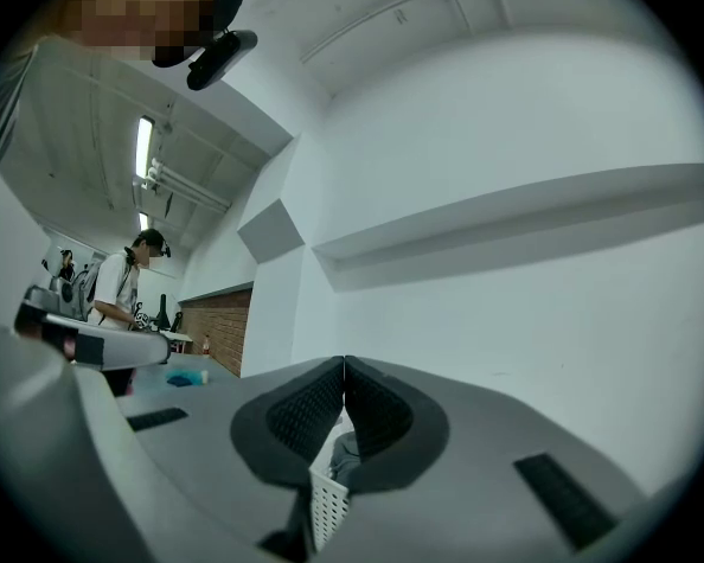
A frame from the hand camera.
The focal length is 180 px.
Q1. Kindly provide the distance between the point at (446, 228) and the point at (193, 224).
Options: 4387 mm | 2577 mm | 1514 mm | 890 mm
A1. 4387 mm

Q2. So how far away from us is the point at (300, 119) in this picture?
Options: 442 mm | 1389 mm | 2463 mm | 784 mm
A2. 784 mm

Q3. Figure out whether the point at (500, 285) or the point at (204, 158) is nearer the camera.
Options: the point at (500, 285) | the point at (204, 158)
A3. the point at (500, 285)

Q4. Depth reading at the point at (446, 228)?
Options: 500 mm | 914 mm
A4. 500 mm

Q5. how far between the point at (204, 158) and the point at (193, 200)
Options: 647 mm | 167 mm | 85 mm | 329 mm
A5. 647 mm

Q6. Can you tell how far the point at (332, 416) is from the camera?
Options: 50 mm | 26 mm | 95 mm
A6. 95 mm

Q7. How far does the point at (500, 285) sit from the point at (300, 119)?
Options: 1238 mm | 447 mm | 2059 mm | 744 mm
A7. 1238 mm

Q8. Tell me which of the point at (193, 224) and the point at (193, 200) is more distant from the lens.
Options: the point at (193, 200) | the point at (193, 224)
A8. the point at (193, 224)

